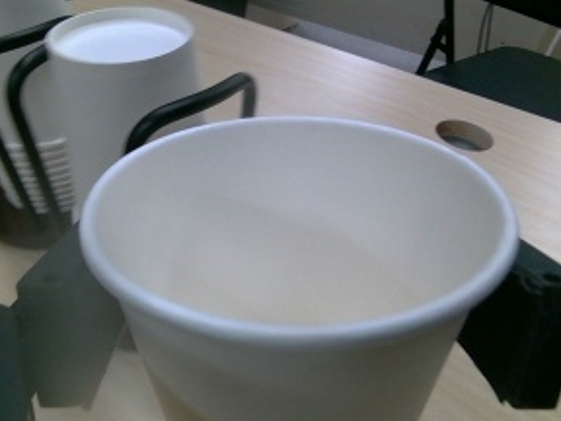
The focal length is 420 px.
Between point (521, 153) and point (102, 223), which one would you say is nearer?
point (102, 223)

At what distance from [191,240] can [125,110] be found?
0.260 ft

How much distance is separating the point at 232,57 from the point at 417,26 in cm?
121.6

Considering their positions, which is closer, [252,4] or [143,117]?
[143,117]

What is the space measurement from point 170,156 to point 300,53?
0.445m

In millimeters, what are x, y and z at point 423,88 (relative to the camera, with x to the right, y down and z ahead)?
(146, -125, 447)

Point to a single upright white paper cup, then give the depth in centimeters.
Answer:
[299,291], 10.2 centimeters

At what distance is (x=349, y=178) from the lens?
0.303ft

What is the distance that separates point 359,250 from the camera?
94 mm

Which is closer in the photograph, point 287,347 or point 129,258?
point 287,347

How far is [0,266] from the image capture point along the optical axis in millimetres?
239

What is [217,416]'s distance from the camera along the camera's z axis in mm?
63

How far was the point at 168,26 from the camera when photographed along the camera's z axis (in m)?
0.162

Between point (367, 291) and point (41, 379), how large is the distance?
0.065 m

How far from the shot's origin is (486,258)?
0.069 meters

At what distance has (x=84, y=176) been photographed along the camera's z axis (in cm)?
16.6

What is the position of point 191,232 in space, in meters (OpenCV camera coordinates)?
(-0.019, 0.005, 0.089)

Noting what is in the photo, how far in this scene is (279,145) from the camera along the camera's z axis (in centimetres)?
9.2
